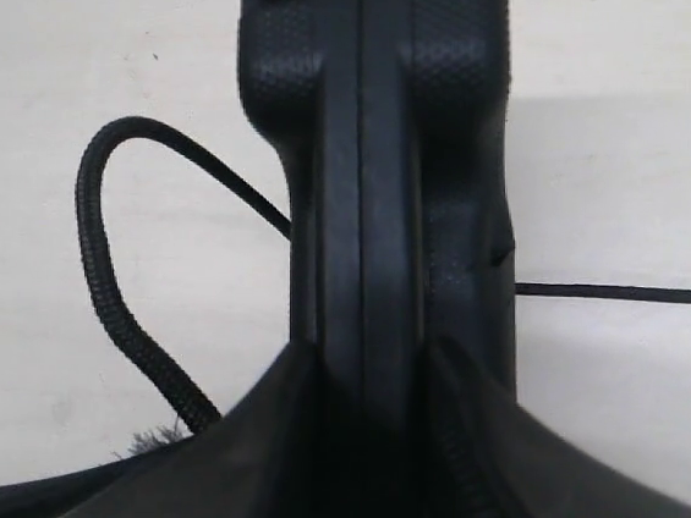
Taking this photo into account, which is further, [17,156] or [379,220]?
[17,156]

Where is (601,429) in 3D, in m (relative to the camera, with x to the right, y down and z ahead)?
(0.123, 0.082, 0.294)

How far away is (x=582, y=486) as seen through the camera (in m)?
0.07

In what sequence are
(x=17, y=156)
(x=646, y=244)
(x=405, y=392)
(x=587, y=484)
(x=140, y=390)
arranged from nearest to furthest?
1. (x=587, y=484)
2. (x=405, y=392)
3. (x=646, y=244)
4. (x=140, y=390)
5. (x=17, y=156)

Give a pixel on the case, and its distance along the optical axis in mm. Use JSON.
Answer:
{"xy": [380, 120], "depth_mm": 115}

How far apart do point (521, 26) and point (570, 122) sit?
6.4 centimetres

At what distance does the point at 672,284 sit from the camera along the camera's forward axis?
295mm

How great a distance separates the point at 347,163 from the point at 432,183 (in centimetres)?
3.2

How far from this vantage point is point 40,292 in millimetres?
404

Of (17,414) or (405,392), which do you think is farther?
(17,414)

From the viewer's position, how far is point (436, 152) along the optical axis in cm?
13.1

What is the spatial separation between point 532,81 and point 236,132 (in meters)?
0.18

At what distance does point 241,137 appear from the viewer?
0.38m

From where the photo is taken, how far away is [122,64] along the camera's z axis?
0.41m

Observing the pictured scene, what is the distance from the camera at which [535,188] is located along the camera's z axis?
320mm

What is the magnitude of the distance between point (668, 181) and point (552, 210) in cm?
5.6

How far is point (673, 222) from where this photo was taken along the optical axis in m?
0.30

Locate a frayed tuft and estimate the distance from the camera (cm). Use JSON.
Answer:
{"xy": [148, 437], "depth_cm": 36.4}

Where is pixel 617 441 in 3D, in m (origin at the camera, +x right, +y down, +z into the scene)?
(0.129, 0.087, 0.291)
